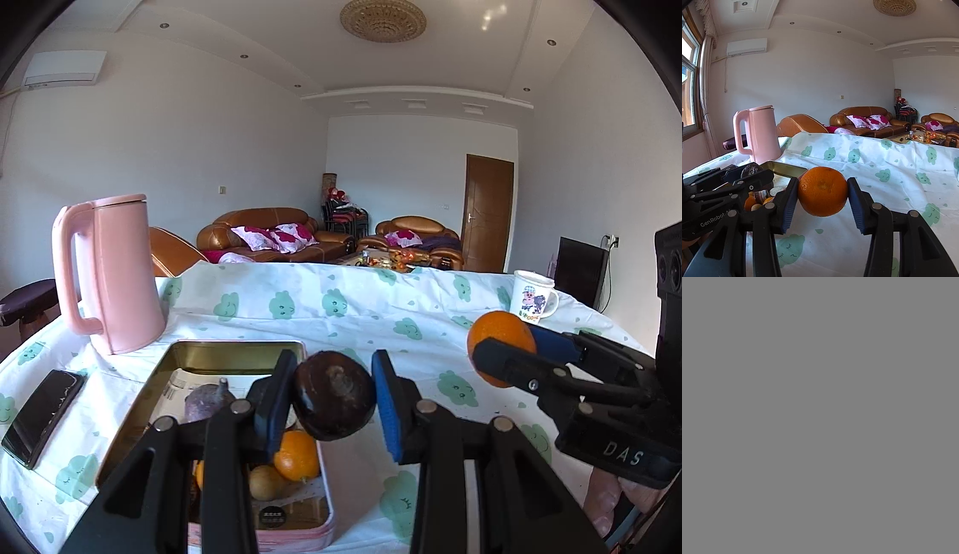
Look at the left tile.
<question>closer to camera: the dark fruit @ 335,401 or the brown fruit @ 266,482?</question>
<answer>dark fruit</answer>
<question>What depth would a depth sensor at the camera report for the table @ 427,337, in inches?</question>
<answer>15.2</answer>
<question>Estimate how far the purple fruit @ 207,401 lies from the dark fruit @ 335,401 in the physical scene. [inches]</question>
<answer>5.2</answer>
